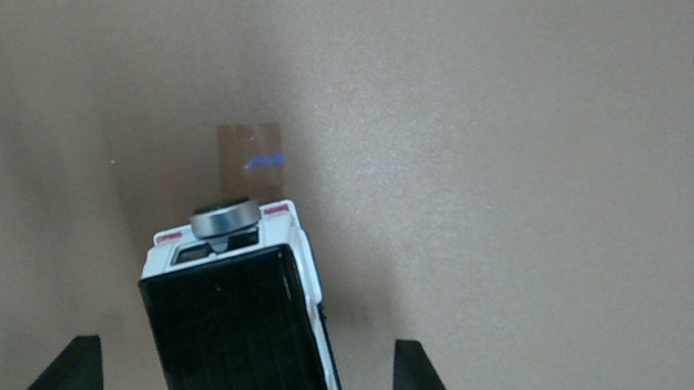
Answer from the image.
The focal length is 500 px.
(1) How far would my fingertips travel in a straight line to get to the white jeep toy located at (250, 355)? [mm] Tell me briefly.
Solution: Straight-line range from the fingertips to the white jeep toy located at (250, 355): 32 mm.
